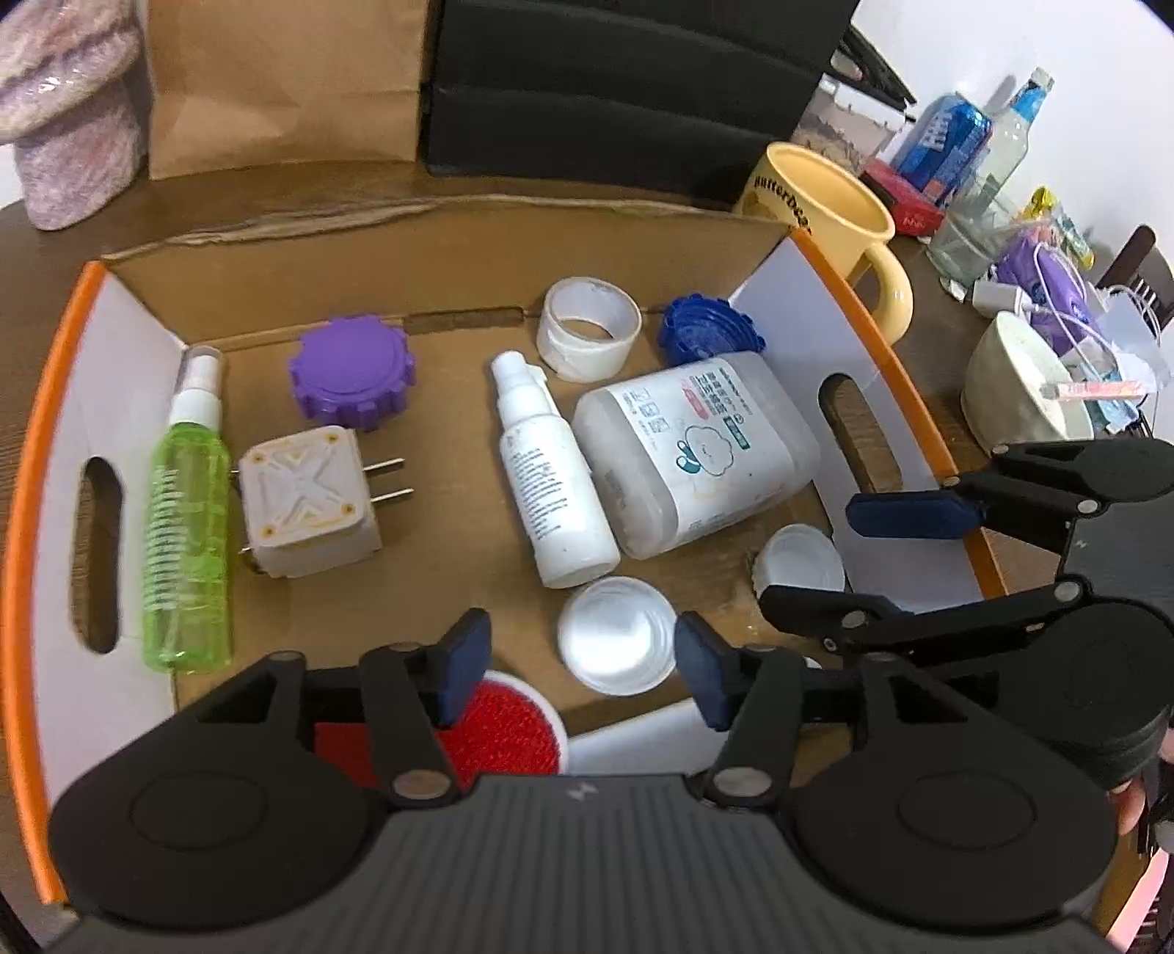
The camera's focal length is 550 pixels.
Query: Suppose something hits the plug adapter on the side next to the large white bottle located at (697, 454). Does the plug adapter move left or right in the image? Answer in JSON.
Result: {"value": "left"}
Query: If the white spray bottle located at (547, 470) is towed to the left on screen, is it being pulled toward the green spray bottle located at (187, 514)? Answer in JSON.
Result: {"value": "yes"}
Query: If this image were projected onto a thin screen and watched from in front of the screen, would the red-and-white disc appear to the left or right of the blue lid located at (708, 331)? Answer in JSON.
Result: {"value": "left"}
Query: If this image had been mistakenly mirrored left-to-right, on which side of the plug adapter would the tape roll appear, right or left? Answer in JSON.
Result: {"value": "left"}
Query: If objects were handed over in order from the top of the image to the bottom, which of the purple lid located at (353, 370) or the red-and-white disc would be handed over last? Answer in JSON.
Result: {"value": "the red-and-white disc"}
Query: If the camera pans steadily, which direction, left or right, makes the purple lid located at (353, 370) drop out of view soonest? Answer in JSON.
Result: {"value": "right"}
